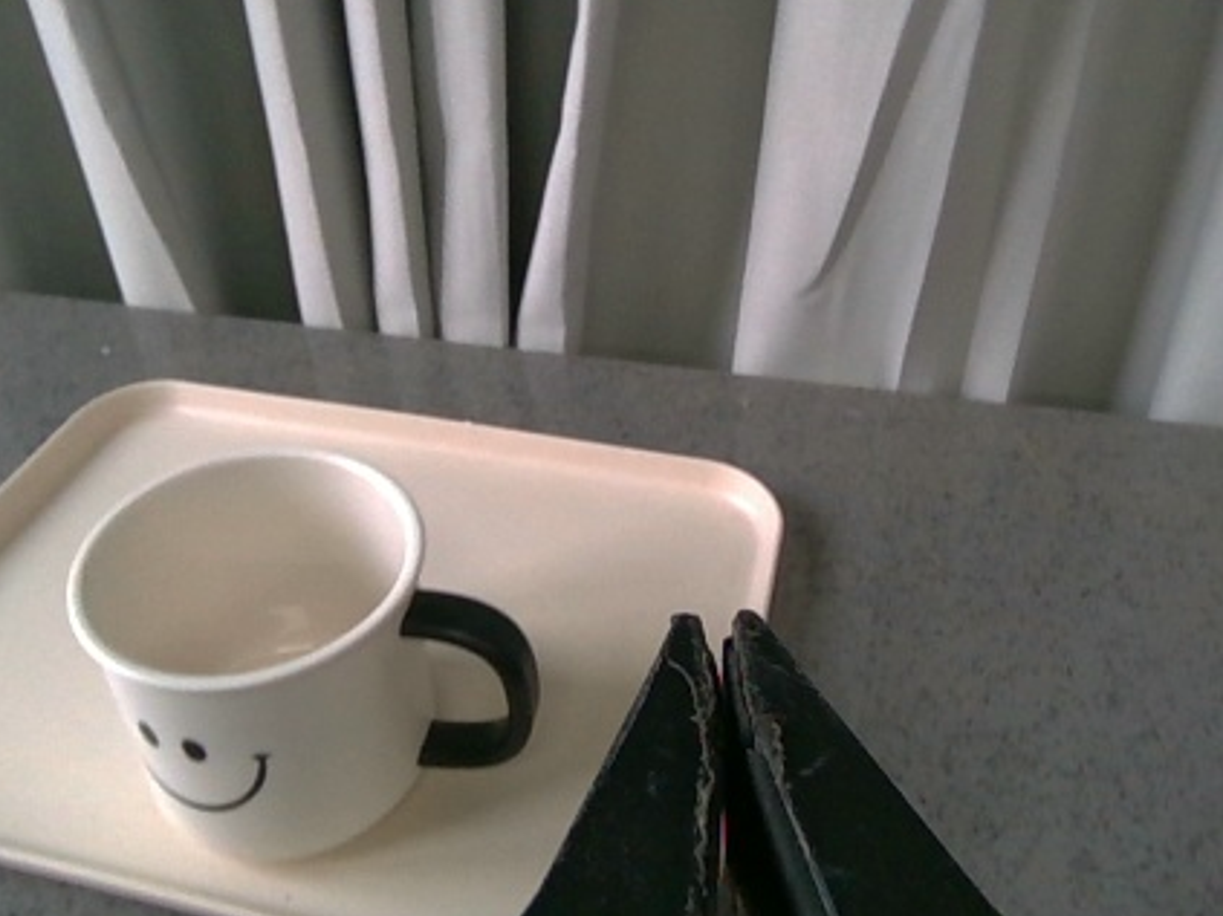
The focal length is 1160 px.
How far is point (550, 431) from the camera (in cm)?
50.8
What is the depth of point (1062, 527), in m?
0.46
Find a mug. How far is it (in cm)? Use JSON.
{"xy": [250, 605], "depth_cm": 35.8}
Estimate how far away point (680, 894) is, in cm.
6.6
